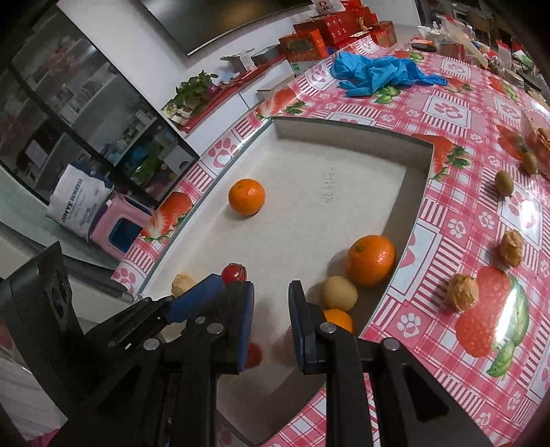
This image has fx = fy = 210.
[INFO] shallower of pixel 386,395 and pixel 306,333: Pixel 386,395
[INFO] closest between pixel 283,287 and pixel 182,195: Pixel 283,287
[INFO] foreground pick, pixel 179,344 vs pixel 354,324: Pixel 179,344
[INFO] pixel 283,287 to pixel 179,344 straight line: 116 millimetres
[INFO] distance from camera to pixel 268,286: 185 millimetres
